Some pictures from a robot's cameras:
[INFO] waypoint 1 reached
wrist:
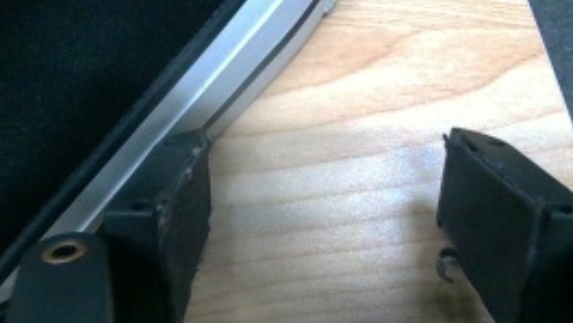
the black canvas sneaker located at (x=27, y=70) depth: 7.9 centimeters.
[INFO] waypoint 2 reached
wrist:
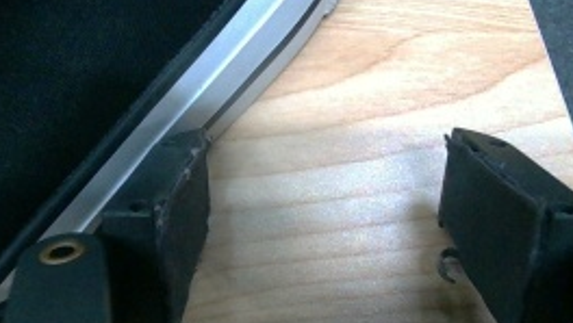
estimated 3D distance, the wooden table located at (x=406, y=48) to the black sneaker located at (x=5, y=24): 10.0 centimeters.
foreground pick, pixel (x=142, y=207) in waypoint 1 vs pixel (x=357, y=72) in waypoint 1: Pixel (x=142, y=207) in waypoint 1.
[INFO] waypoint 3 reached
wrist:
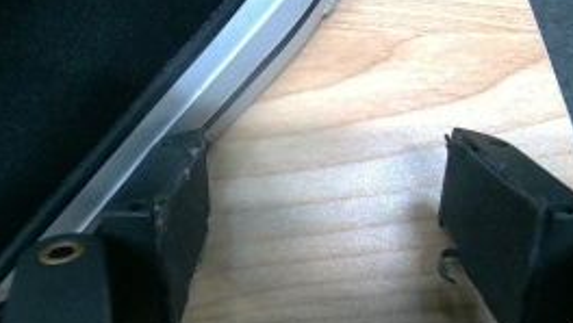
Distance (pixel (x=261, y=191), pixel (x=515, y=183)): 5.8 centimeters.
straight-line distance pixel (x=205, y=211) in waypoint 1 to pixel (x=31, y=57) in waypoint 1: 4.1 centimeters.
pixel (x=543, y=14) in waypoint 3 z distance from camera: 97.4 centimeters.
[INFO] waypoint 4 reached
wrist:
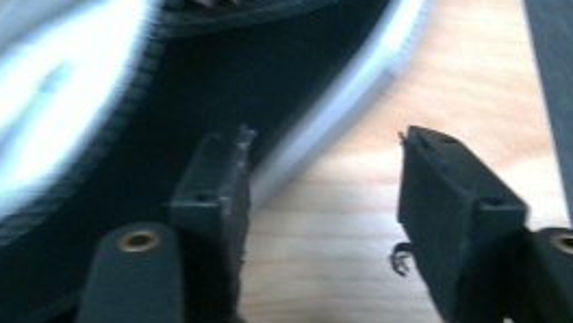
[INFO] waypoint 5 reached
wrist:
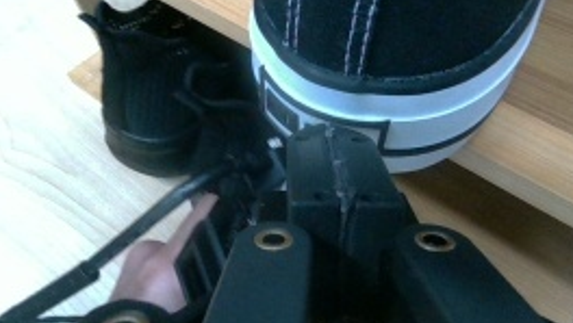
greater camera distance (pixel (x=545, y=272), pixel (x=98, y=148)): Pixel (x=98, y=148).
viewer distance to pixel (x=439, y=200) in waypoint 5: 32.2 centimeters.
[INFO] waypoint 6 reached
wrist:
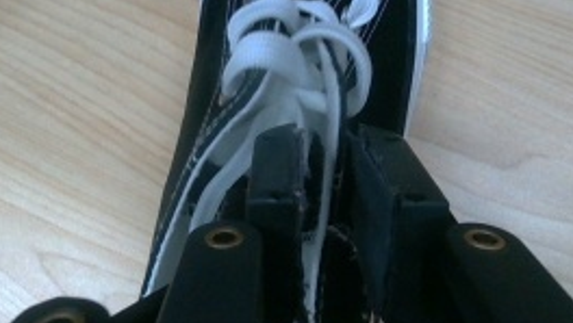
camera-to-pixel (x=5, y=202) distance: 18.6 centimeters.
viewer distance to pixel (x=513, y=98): 19.9 centimeters.
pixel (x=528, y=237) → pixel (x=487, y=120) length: 4.9 centimeters.
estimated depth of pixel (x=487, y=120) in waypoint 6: 19.6 centimeters.
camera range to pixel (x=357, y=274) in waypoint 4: 14.5 centimeters.
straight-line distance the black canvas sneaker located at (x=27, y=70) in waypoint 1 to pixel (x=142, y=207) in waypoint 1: 3.4 centimeters.
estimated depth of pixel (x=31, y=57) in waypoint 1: 7.8 centimeters.
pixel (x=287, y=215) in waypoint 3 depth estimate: 11.1 centimeters.
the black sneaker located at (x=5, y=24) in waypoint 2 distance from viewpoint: 7.2 centimeters.
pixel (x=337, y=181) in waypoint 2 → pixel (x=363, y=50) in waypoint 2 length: 4.2 centimeters.
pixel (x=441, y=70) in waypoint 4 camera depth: 18.8 centimeters.
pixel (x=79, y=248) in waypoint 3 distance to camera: 6.5 centimeters.
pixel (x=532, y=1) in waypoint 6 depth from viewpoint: 21.4 centimeters.
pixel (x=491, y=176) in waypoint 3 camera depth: 7.8 centimeters.
